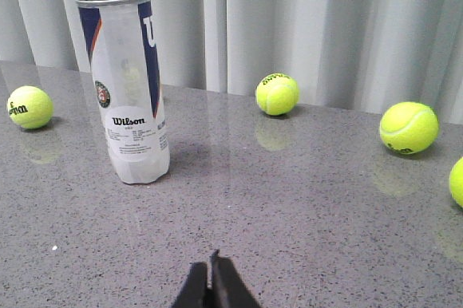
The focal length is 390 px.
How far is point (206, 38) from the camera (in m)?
0.724
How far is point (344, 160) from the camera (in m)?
0.512
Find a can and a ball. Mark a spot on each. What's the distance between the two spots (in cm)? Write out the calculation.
Can: at (117, 25), depth: about 36.9 cm
Ball: at (409, 125), depth: about 48.6 cm
Gap across the image: about 34.0 cm
Depth gap = 48.6 - 36.9 = 11.7 cm
Straight-line distance = sqrt(gap across the image^2 + depth gap^2) = sqrt(34.0^2 + 11.7^2) = 36.0 cm
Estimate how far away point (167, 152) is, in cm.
48.5
